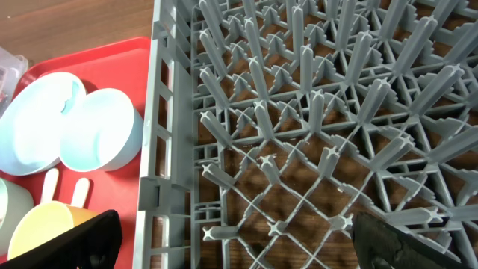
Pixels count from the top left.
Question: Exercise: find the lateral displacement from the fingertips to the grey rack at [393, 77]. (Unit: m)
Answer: I'd say 0.181m right.

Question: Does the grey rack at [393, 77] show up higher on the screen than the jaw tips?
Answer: Yes.

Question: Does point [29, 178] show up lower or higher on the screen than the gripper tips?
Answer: In the image, point [29, 178] appears higher than the gripper tips.

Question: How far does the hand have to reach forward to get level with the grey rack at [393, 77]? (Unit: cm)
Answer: That'd be 21.0cm.

